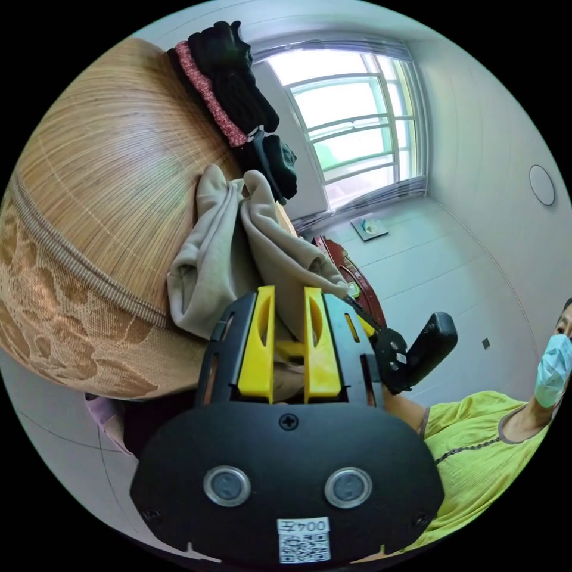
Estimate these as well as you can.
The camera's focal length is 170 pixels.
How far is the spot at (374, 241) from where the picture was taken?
Roughly 111 inches from the viewpoint.
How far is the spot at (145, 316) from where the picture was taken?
Roughly 5 inches from the viewpoint.
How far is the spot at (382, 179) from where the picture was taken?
Roughly 108 inches from the viewpoint.
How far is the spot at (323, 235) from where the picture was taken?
Roughly 133 inches from the viewpoint.
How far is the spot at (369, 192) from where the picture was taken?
Roughly 111 inches from the viewpoint.
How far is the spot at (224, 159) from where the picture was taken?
Roughly 18 inches from the viewpoint.
